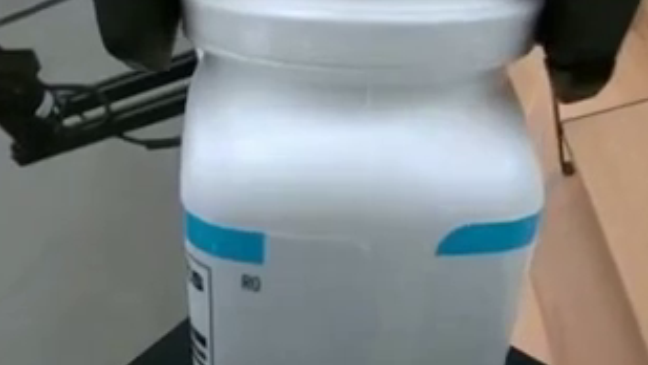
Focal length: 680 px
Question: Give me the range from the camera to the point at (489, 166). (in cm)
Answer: 6.4

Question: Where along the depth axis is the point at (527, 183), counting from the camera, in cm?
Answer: 6.7

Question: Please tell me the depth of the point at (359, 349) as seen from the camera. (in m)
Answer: 0.069

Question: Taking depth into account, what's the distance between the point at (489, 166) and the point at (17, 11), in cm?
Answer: 344.0

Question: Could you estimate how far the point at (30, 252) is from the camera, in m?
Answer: 1.973

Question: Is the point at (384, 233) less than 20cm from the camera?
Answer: Yes

